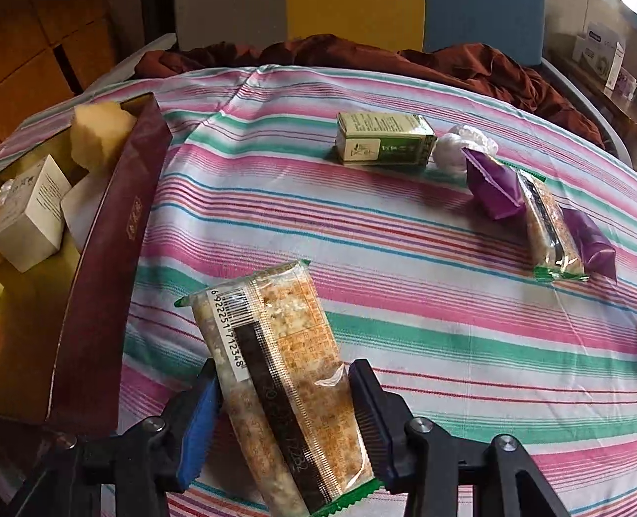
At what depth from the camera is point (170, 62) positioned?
0.429m

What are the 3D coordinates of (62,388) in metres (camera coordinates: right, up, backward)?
(-0.106, -0.053, -0.085)

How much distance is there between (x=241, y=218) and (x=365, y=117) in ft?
0.388

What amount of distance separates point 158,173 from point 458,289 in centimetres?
23.5

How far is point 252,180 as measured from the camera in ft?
0.697

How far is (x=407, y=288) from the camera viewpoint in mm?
165

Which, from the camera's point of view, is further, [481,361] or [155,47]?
[155,47]

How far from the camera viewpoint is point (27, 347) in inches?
5.47

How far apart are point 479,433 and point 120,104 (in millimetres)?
367

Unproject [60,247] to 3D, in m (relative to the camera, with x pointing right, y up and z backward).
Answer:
(-0.215, 0.015, -0.189)

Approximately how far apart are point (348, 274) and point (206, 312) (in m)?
0.088

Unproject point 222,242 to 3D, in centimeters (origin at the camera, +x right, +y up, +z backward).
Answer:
(-5.9, 1.1, -18.1)

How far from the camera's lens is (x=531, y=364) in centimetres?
13.8

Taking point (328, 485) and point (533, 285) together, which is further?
point (533, 285)

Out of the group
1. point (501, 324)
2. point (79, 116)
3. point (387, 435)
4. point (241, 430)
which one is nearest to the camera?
point (387, 435)

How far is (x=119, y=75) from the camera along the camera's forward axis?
0.559m

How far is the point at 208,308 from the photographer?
103 millimetres

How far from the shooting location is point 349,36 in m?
0.681

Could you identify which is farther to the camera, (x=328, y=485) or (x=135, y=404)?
(x=135, y=404)

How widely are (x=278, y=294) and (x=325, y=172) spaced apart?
0.430 feet

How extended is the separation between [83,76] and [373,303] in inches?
53.30

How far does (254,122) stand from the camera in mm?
269

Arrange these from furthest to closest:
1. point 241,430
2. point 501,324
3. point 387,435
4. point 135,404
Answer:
point 501,324 → point 135,404 → point 241,430 → point 387,435
